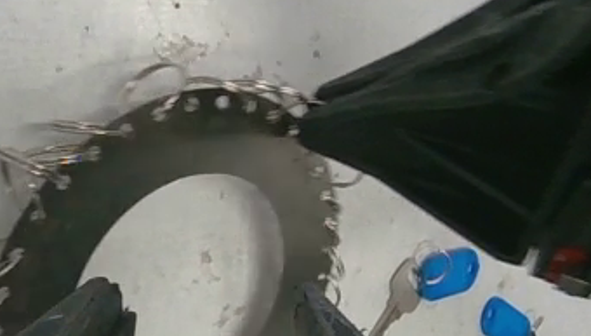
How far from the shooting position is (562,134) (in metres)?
0.189

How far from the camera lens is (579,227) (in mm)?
196

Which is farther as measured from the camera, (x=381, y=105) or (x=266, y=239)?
(x=266, y=239)

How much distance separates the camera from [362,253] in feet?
1.087

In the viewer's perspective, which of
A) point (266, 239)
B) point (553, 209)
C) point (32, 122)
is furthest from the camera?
point (266, 239)

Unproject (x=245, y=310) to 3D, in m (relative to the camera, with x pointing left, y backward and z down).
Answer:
(0.019, -0.286, 0.055)

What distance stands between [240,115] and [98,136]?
0.142ft

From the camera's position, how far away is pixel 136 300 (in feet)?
0.822

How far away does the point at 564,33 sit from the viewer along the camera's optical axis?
0.545ft

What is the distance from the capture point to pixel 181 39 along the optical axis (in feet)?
0.832

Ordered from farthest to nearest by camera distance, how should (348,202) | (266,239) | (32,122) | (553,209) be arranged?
1. (348,202)
2. (266,239)
3. (32,122)
4. (553,209)

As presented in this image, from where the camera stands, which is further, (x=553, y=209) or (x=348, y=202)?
(x=348, y=202)

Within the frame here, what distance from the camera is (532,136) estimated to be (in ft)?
0.639

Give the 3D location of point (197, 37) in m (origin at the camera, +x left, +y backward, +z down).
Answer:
(0.034, -0.258, -0.044)

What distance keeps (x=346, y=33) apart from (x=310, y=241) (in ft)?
0.285

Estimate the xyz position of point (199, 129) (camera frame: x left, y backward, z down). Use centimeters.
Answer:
(2.9, -22.2, -1.1)

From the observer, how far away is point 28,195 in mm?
220

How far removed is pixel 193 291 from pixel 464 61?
126 mm

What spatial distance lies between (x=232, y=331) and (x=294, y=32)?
116 mm

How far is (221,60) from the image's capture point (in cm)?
26.6

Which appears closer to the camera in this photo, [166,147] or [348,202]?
[166,147]

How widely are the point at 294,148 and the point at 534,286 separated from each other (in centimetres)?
24.1

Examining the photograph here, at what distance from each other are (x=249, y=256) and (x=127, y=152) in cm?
8.5
